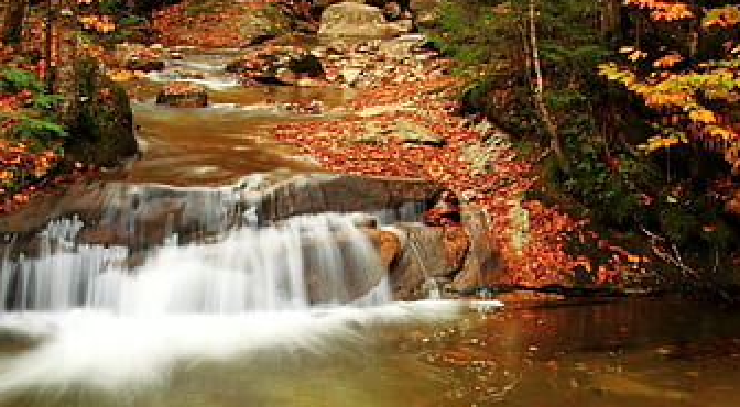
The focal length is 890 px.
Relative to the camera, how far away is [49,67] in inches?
458

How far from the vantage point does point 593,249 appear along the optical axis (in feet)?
40.1

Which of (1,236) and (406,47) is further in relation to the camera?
(406,47)

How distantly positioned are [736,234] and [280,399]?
7.25 metres

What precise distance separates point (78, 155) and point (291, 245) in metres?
3.06

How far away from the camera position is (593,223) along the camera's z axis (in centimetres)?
1247

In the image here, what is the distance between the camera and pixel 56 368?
8.68 metres

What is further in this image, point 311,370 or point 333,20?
point 333,20

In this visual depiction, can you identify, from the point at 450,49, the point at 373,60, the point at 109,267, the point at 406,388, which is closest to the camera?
the point at 406,388

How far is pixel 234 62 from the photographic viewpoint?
780 inches

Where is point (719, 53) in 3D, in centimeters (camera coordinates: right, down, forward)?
(460, -195, 1279)

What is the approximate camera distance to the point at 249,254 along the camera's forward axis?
11.0 metres

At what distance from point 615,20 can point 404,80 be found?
6.43m

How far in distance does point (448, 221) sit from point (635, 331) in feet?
9.27

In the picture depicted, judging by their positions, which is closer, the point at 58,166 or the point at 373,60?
the point at 58,166

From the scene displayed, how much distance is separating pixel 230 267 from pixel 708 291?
20.3 ft

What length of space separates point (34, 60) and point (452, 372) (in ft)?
24.1

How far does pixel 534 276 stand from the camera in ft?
38.7

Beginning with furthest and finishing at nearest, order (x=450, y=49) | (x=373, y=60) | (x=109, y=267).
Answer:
(x=373, y=60)
(x=450, y=49)
(x=109, y=267)

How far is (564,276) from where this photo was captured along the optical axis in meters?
11.8

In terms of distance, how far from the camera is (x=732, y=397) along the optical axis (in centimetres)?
884

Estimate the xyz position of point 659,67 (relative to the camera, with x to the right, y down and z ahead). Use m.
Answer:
(3.63, -1.69, 12.07)

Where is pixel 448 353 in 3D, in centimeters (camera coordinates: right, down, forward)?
(82, 163, 966)
